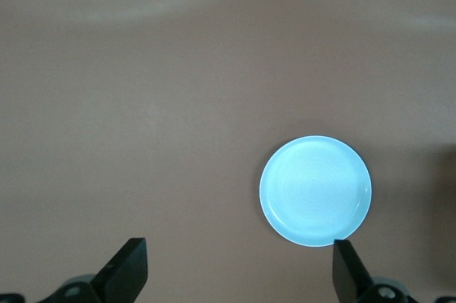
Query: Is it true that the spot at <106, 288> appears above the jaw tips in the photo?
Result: No.
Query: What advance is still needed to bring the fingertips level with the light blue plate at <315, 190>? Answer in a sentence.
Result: The gripper's remaining advance to be level with the light blue plate at <315, 190> is 37.2 centimetres.
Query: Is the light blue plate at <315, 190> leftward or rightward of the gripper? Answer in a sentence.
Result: With the gripper as reference, the light blue plate at <315, 190> sits to the right.
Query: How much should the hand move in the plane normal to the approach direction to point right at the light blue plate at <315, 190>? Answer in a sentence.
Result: To center the light blue plate at <315, 190> on the tool axis, the gripper moves 10.5 centimetres to the right and 6.0 centimetres down.
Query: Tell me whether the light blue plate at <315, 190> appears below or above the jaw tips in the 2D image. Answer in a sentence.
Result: The light blue plate at <315, 190> appears above the jaw tips in the 2D image.
